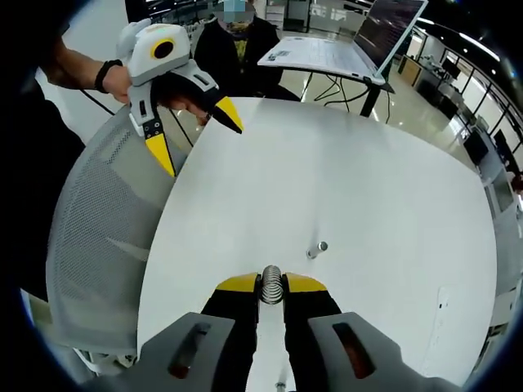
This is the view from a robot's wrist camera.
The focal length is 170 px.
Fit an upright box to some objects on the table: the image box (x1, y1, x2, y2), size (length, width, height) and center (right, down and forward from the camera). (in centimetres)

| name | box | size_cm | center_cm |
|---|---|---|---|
| small metal cylinder | [306, 242, 328, 259] | [1.2, 1.1, 5.9] | [6.9, 7.2, 20.9] |

